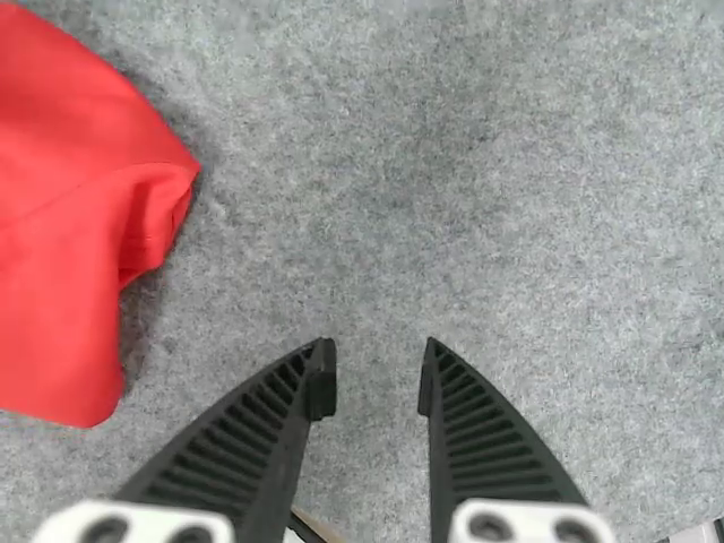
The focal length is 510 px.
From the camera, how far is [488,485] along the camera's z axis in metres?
0.085

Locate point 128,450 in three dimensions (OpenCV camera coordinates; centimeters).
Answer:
(-11.3, 8.2, 23.6)

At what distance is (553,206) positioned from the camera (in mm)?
262

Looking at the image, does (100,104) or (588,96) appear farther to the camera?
(588,96)

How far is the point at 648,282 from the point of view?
270 millimetres

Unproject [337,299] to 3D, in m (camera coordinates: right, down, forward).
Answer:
(-0.017, 0.013, 0.247)

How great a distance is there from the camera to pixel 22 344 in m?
0.194

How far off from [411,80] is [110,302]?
0.167m

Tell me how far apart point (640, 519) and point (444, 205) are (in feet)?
0.658

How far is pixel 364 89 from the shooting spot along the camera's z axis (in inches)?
9.65

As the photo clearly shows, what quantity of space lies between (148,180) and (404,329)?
0.133 metres

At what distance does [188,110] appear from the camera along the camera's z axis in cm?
23.5

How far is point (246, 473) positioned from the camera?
89 mm

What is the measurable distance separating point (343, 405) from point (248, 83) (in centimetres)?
16.0

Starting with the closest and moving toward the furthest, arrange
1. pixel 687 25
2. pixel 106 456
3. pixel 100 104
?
pixel 100 104 → pixel 106 456 → pixel 687 25

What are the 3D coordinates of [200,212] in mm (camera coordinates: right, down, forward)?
(-80, -28, 237)

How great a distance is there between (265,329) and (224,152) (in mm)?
85

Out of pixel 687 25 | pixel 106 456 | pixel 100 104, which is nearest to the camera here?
pixel 100 104

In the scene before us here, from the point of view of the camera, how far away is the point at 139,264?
0.218m

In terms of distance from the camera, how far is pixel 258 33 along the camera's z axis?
0.779ft

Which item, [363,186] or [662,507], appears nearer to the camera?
[363,186]

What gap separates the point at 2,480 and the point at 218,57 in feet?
0.708
